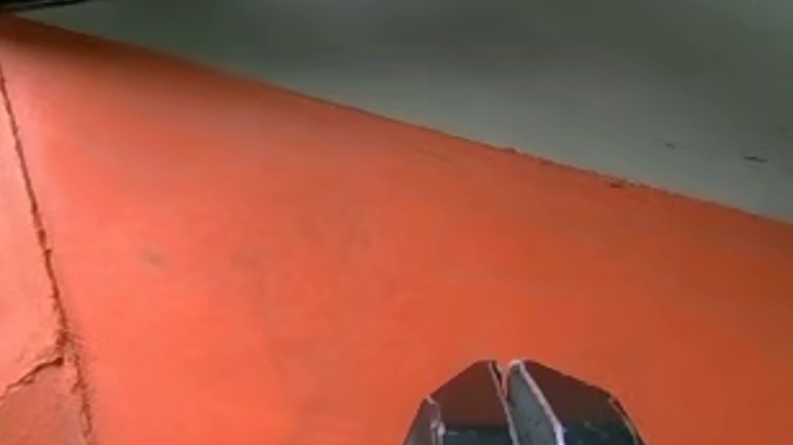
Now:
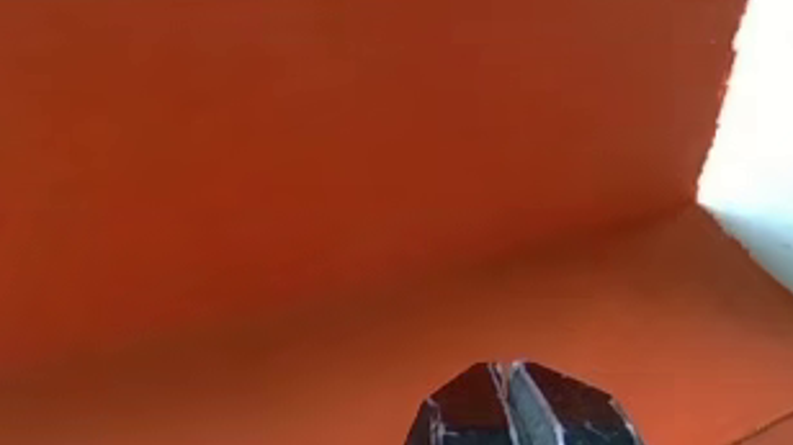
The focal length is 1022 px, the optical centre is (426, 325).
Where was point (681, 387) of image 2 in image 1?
out of view
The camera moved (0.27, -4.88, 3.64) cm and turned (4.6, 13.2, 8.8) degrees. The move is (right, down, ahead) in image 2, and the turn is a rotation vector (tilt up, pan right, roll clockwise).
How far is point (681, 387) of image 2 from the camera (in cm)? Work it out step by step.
In image 1: out of view, so can't triangulate
Depth by eye ≈ 12.2 cm
